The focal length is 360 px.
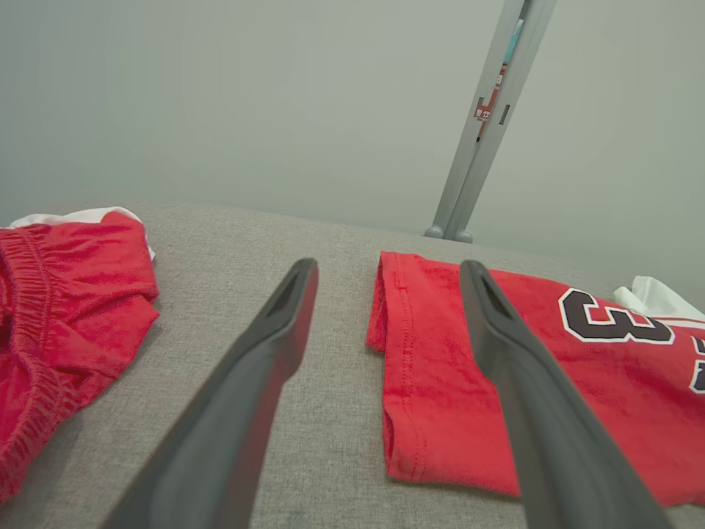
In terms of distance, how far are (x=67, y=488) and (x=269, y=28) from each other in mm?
592

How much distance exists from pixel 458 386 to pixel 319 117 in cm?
52.0

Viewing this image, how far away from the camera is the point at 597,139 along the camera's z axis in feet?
2.050

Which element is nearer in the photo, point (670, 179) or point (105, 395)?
point (105, 395)

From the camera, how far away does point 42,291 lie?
202 mm

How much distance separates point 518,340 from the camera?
73 mm

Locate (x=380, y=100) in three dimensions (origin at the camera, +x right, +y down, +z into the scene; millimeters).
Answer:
(47, -277, 592)

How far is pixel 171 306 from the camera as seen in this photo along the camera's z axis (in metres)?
0.258

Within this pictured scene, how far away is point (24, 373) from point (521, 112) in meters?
0.701

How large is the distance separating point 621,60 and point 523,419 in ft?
2.438

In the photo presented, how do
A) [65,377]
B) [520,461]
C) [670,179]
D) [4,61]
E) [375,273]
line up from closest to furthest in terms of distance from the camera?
[520,461] → [65,377] → [375,273] → [4,61] → [670,179]

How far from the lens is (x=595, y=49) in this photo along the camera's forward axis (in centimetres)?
54.2

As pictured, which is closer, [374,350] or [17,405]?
[17,405]

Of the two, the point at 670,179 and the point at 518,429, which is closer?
the point at 518,429

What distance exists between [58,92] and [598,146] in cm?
94.6

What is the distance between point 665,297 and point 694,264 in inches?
26.33

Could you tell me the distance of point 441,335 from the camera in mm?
239

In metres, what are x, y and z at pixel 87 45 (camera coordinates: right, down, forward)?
(-0.409, -0.337, 0.548)

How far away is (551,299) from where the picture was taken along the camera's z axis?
0.853 ft

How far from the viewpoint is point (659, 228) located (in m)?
0.728

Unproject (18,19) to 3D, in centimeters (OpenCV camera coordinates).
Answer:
(-50.4, -36.9, 52.6)

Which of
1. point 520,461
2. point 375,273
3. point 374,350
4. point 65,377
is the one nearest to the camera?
point 520,461

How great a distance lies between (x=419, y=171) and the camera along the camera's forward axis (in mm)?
662
